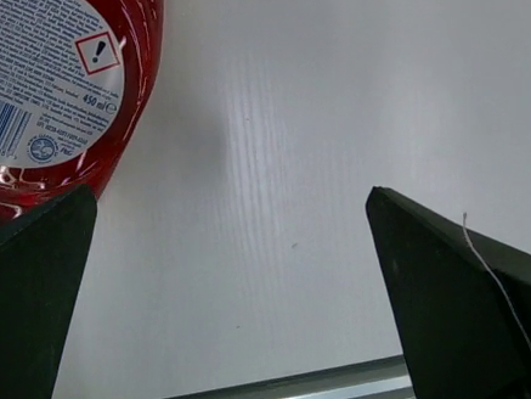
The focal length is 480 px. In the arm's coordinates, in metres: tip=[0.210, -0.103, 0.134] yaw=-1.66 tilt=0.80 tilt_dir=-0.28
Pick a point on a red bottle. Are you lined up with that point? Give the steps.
Red bottle: pixel (45, 75)
Spot straight below the gripper: (195, 155)
Gap right in the image ~ -0.071 m
Gap up in the image ~ 0.042 m
Image right, in the arm's axes = (cos(yaw), sin(yaw)) = (cos(-1.66), sin(-1.66)) = (-0.089, -0.996)
Image up, in the arm's axes = (-sin(yaw), cos(yaw)) = (0.996, -0.089)
Move = gap right * image right + gap up * image up = -0.071 * (-0.089, -0.996) + 0.042 * (0.996, -0.089) = (0.048, 0.067) m
Goal = tip + move = (0.210, -0.103) + (0.048, 0.067) = (0.258, -0.036) m
Length of the move = sqrt(0.048**2 + 0.067**2) = 0.082 m
Lined up (within 0.02 m)? 0.082 >= 0.02, so no
